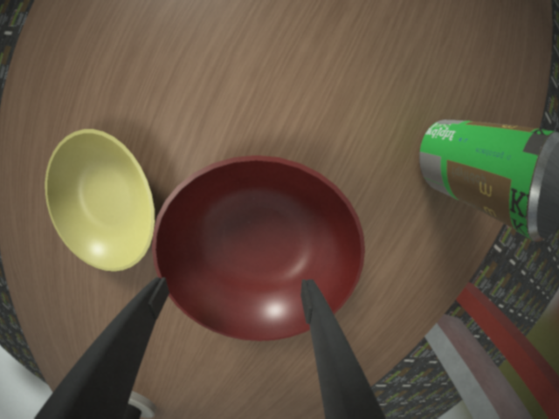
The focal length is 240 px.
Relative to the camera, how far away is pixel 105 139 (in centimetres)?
14.7

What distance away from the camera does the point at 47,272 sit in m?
0.209

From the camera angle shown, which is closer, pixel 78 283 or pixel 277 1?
pixel 277 1

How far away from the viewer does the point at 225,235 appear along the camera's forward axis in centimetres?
19.8

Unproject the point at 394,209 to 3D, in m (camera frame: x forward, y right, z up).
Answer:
(0.203, 0.103, 0.000)

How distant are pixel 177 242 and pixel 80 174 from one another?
0.389ft

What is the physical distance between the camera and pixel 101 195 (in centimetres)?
17.9

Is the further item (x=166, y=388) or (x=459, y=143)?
(x=166, y=388)

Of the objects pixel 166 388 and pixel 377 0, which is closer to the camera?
pixel 377 0

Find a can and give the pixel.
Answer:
(501,172)

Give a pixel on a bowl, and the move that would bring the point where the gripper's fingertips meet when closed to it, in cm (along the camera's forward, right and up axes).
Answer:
(257, 245), offset (6.0, 1.0, 1.8)

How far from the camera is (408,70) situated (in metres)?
0.163

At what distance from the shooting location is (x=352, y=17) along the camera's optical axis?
148 millimetres

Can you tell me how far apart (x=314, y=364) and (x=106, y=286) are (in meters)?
0.269

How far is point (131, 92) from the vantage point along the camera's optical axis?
15.7 centimetres

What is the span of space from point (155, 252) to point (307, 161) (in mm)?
131

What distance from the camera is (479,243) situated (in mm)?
226

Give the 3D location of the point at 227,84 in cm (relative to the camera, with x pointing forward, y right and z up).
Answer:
(16.3, -3.8, 9.3)

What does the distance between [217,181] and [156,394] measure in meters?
0.400
